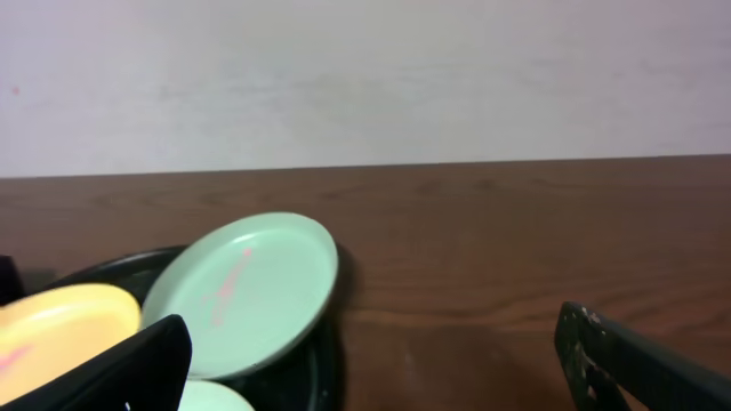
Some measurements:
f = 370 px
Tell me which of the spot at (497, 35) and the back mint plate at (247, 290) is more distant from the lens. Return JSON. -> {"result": "spot at (497, 35)"}
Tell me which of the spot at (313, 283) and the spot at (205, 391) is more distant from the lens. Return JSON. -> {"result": "spot at (313, 283)"}
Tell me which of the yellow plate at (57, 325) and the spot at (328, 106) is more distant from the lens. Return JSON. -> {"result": "spot at (328, 106)"}
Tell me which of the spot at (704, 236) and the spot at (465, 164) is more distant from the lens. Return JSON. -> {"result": "spot at (465, 164)"}
